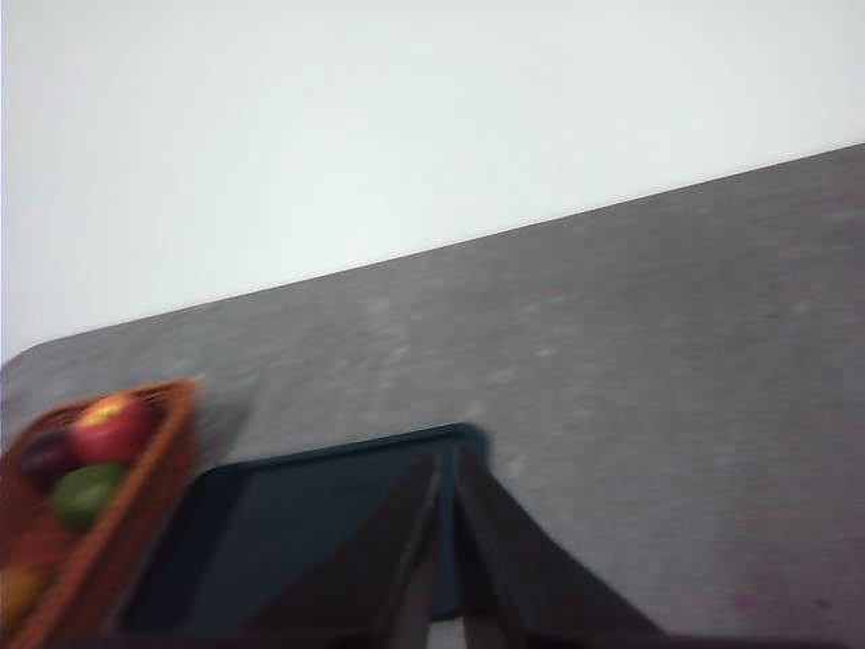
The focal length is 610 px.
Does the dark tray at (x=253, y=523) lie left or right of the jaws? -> left
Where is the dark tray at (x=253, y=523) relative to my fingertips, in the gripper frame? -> 0.147 metres to the left, 0.245 metres down, 0.282 metres forward
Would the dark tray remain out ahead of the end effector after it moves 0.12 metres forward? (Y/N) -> Y
